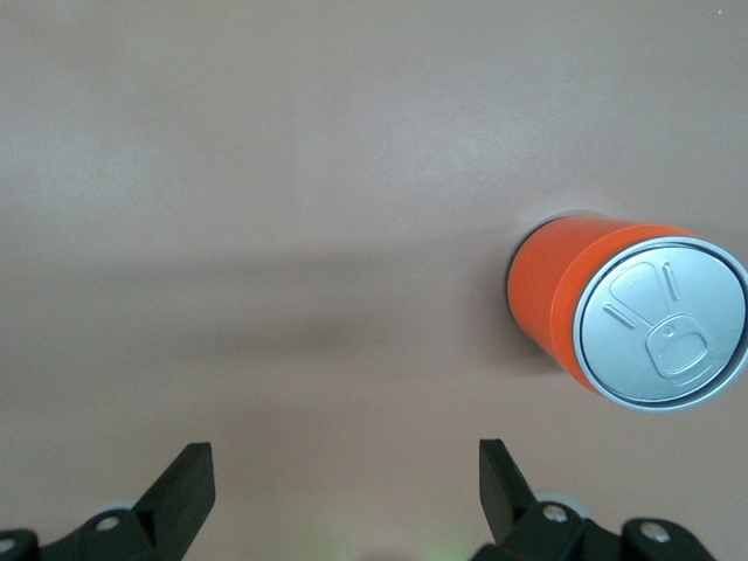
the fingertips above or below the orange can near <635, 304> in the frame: Below
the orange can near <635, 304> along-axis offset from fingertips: 9.4 in
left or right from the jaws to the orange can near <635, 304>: Right
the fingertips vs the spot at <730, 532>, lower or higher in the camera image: Higher
